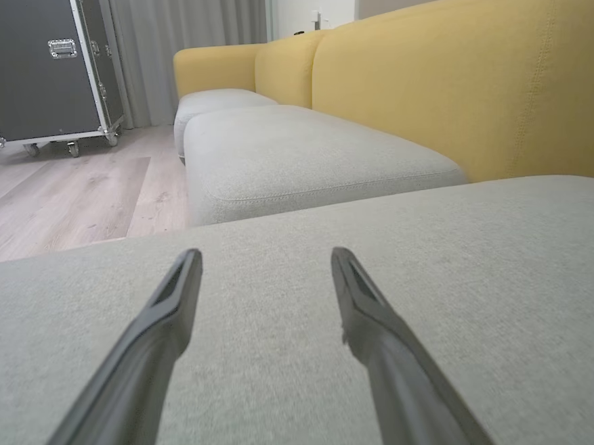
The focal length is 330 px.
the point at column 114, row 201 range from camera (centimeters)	147
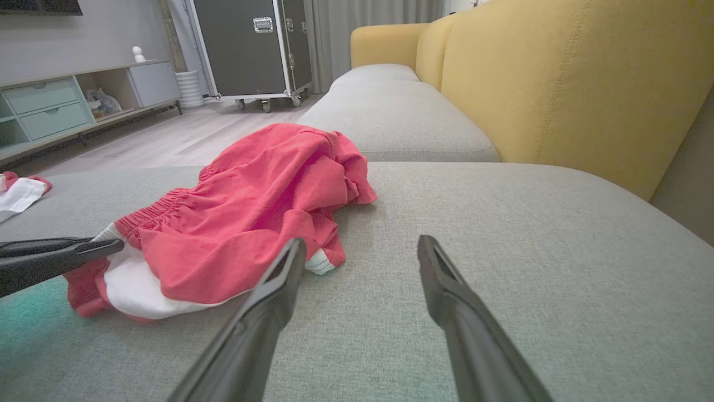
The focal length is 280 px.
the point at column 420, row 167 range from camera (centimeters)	43
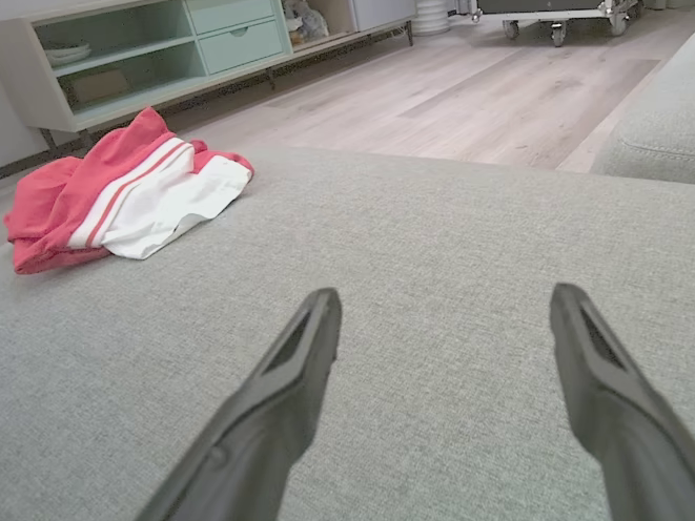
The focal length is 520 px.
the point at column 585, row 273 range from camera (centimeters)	26
